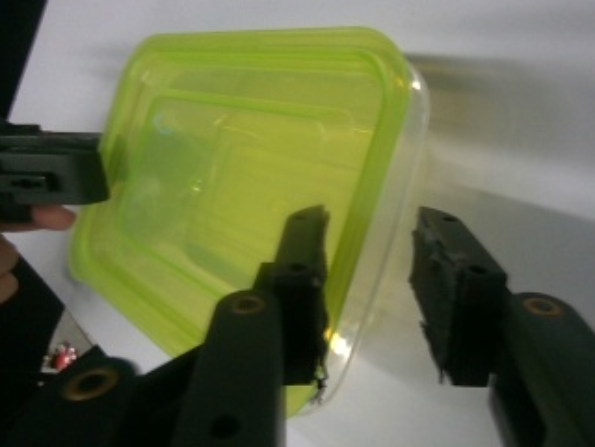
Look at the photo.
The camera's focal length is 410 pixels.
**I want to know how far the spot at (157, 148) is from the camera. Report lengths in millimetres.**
189

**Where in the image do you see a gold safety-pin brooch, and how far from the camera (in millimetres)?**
Not in view.

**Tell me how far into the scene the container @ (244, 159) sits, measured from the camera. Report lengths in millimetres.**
168

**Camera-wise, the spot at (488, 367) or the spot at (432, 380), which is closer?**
spot at (488, 367)

